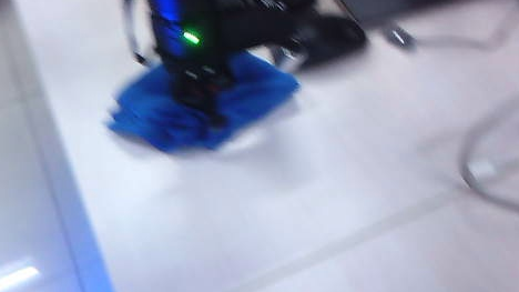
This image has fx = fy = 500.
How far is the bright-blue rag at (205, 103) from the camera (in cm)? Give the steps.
True span ≈ 19.8 cm
Edges: (113, 118), (295, 90)
Span in the image = sqrt((295 - 113)^2 + (118 - 90)^2) = 184 px
Depth = focal length * true span / span in the image = 500 * 19.8 / 184 = 53.8 cm
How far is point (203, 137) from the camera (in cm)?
51.1
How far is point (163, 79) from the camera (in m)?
0.53
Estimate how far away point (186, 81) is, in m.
0.45
